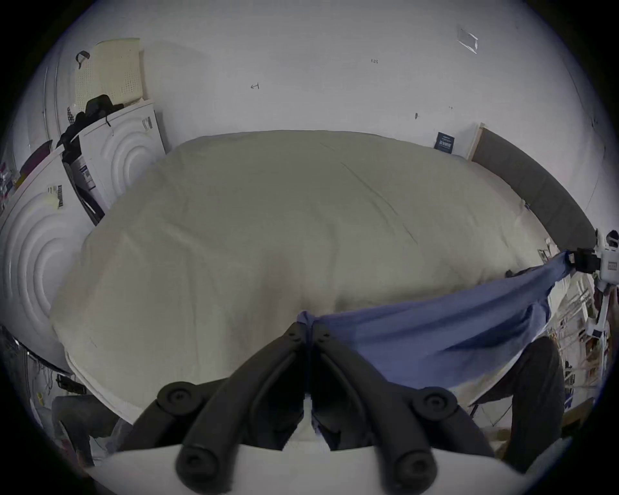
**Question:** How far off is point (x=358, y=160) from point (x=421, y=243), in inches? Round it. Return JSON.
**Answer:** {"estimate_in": 15}

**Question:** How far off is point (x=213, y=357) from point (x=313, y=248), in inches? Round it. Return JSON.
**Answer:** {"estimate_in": 8}

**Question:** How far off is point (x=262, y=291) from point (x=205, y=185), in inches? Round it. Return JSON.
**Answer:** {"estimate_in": 14}

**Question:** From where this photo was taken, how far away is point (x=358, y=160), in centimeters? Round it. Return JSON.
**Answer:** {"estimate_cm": 55}

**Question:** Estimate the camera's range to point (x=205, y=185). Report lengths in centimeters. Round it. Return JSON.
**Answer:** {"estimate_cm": 42}

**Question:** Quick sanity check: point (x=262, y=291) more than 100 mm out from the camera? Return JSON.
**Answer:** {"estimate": true}

